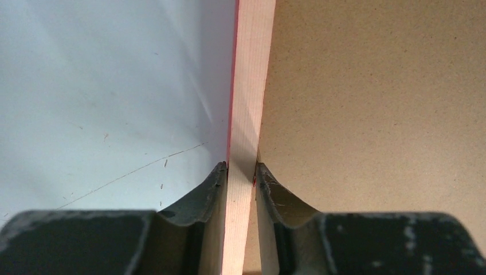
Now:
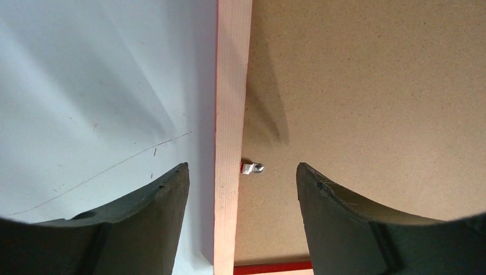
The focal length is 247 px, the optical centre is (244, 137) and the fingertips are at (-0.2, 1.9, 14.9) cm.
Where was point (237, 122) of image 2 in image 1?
[252, 136]
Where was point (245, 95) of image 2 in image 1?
[261, 111]
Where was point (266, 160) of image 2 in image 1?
[280, 174]
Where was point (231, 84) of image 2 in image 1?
[248, 100]
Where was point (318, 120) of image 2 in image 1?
[335, 136]
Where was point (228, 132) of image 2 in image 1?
[242, 146]
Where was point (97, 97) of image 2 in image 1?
[108, 108]
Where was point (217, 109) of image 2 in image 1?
[232, 124]
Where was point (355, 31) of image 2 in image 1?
[379, 46]
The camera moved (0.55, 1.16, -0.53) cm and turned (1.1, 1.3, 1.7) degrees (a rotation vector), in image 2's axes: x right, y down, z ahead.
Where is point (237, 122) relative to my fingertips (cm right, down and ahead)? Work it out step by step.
Same point in image 1: (252, 136)
Lens distortion: small
With the camera's turn undone = (252, 136) rotated by (-1.1, -1.3, -1.7) degrees = (246, 141)
Parallax in y = 141 - 122 = 19 px
Pixels from centre = 141 - 137 = 4 px
Depth = (focal length * move down - pixels from centre * move ahead) / parallax = (247 * 1.16 - 4 * (-0.53)) / 19 = (286.52 - (-2.12)) / 19 = 288.64 / 19 = 15.2 cm
Right of the camera = (x - centre x) * depth / focal length = (237 - 244) * 15.2 / 247 = -0.4 cm
Down from the camera = (y - centre y) * depth / focal length = (122 - 137) * 15.2 / 247 = -0.9 cm
From the fingertips = (right, down, depth) - fingertips = (-0.4, -0.9, 15.2) - (-0.2, 1.9, 14.9) = (-0.2, -2.8, 0.3) cm
Between the fingers? no
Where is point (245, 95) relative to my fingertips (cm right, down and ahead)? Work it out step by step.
Same point in image 1: (261, 111)
Lens distortion: small
With the camera's turn undone = (261, 111) rotated by (-1.1, -1.3, -1.7) degrees = (255, 115)
Parallax in y = 115 - 95 = 20 px
Pixels from centre = 115 - 137 = -22 px
Depth = (focal length * move down - pixels from centre * move ahead) / parallax = (247 * 1.16 - (-22) * (-0.53)) / 20 = (286.52 - 11.66) / 20 = 274.86 / 20 = 13.7 cm
Right of the camera = (x - centre x) * depth / focal length = (245 - 244) * 13.7 / 247 = 0.1 cm
Down from the camera = (y - centre y) * depth / focal length = (95 - 137) * 13.7 / 247 = -2.3 cm
From the fingertips = (right, down, depth) - fingertips = (0.1, -2.3, 13.7) - (-0.2, 1.9, 14.9) = (0.3, -4.2, -1.2) cm
Between the fingers? no
